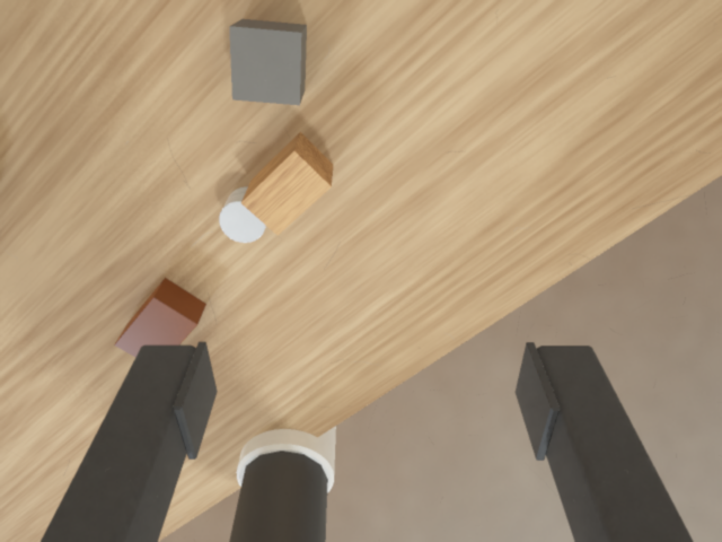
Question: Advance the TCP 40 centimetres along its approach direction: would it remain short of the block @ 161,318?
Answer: no

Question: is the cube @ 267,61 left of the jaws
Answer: yes

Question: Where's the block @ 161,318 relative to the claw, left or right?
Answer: Looks like left.

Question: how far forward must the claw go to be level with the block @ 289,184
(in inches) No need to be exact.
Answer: I'd say 8 inches.

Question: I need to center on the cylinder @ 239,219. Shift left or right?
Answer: My answer: left.

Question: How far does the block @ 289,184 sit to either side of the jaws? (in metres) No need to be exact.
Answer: I'd say 0.05 metres left.

